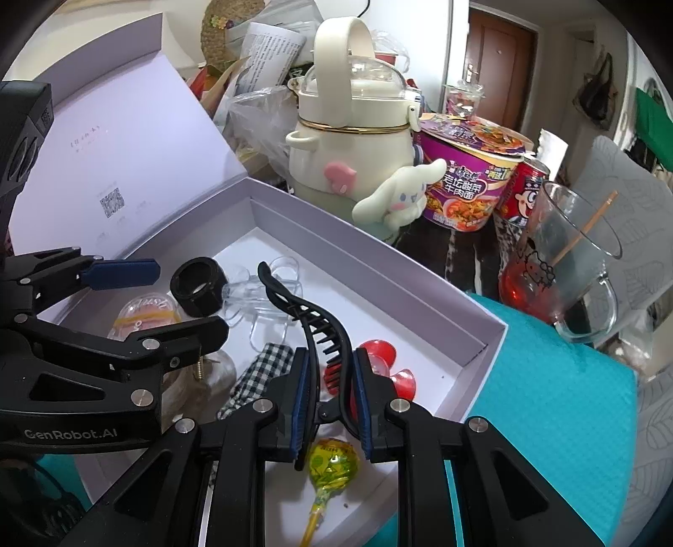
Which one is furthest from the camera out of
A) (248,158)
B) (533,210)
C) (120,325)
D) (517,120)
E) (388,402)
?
(517,120)

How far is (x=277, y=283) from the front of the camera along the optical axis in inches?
5.46

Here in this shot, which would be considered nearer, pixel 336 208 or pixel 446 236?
pixel 336 208

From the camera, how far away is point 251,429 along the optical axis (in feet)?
0.211

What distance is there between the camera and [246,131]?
187 mm

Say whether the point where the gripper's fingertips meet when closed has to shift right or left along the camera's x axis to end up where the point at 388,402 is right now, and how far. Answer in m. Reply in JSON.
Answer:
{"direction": "right", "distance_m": 0.017}

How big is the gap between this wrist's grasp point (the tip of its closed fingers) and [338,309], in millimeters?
54

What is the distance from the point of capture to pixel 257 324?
173 mm

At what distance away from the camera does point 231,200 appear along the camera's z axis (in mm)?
197

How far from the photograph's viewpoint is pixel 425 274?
129 mm

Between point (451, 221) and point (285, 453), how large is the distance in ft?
0.868

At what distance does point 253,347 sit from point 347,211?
10.9 cm

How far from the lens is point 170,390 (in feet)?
0.358

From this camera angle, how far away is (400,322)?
0.168m

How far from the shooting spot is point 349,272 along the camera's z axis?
174 mm

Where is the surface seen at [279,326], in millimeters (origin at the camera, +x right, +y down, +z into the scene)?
(-35, 27, 172)

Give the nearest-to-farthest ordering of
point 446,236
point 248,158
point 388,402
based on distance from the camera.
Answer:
point 388,402, point 248,158, point 446,236

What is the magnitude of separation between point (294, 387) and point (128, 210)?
17.9 centimetres

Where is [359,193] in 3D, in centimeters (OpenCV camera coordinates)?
(1.8, -5.9, 15.5)

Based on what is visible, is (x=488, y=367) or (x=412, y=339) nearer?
(x=488, y=367)

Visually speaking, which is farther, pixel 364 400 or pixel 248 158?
pixel 248 158

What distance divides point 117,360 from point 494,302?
233mm

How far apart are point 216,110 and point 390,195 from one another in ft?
0.649

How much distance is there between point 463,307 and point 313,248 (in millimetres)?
112

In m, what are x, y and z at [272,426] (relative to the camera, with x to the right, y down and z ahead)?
(-0.018, 0.043, 0.070)

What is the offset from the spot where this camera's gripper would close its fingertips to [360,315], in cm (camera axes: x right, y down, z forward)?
(1.9, -1.7, 4.6)

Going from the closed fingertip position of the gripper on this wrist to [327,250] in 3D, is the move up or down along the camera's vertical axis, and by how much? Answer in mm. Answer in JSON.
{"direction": "up", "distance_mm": 62}
